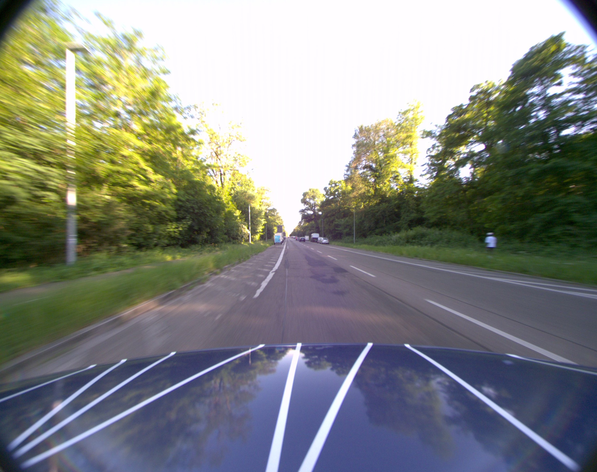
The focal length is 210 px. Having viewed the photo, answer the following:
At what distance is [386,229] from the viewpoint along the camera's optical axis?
127 feet

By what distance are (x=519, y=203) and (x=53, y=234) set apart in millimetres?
27149

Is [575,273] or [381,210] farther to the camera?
[381,210]

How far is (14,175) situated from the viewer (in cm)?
645

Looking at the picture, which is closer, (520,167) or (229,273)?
(229,273)

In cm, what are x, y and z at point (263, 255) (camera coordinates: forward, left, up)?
(1946, 337, -163)

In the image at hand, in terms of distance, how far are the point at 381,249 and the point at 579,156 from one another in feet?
45.9

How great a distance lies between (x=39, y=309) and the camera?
351cm

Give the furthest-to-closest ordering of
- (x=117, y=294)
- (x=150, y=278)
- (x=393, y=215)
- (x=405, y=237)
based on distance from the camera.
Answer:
(x=393, y=215), (x=405, y=237), (x=150, y=278), (x=117, y=294)

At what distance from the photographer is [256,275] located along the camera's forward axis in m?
9.52

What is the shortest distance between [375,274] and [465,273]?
14.1 feet

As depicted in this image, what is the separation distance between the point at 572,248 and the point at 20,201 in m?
23.9

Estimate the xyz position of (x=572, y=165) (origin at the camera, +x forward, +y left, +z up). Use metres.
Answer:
(12.10, -15.73, 4.22)

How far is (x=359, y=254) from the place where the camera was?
17742 millimetres

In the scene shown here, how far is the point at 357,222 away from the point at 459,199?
24.0m

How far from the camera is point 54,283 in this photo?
691 cm

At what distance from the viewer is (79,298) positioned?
13.5 ft

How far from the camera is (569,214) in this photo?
501 inches

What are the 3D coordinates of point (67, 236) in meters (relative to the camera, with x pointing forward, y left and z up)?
(7.75, 8.60, 0.09)

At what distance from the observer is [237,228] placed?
96.6ft

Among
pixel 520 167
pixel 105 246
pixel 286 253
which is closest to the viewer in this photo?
pixel 105 246

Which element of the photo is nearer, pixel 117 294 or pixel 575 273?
pixel 117 294

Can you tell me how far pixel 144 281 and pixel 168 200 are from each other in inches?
372
